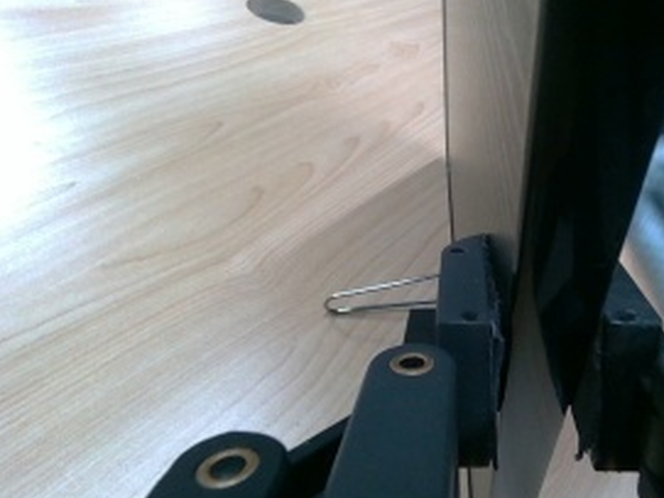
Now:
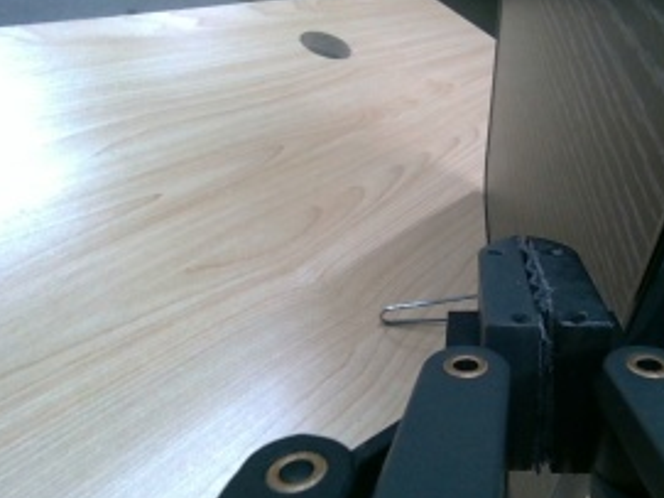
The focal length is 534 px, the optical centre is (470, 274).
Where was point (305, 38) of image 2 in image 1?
[252, 2]
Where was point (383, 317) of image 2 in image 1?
[329, 306]
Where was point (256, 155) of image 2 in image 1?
[190, 134]
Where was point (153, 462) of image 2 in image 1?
[50, 488]
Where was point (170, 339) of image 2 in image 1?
[79, 345]
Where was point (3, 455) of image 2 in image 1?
out of view
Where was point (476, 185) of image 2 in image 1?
[440, 153]
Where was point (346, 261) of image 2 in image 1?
[290, 245]
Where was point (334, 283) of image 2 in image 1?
[275, 271]
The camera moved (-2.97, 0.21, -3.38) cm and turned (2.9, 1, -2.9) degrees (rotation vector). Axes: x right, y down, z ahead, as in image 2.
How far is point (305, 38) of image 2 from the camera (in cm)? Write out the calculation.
Match in image 1: (252, 2)
Lens distortion: small
Corrected for the turn = (252, 2) rotated by (-2.9, -1, 2.9) degrees = (260, 23)
Shift in x = 260 − 305 = -45 px
Pixels from centre = 260 − 470 = -210 px
Depth = (focal length × move right − pixels from centre × move ahead) ÷ shift = (534 × (-2.97) − (-210) × (-3.38)) ÷ (-45) = (-1585.98 − 709.8) ÷ (-45) = -2295.78 ÷ (-45) = 51.0 cm
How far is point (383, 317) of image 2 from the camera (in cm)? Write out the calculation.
Match in image 1: (329, 306)
Lens distortion: small
Corrected for the turn = (329, 306) rotated by (-2.9, -1, 2.9) degrees = (316, 326)
Shift in x = 316 − 383 = -67 px
Pixels from centre = 316 − 470 = -154 px
Depth = (focal length × move right − pixels from centre × move ahead) ÷ shift = (534 × (-2.97) − (-154) × (-3.38)) ÷ (-67) = (-1585.98 − 520.52) ÷ (-67) = -2106.5 ÷ (-67) = 31.4 cm
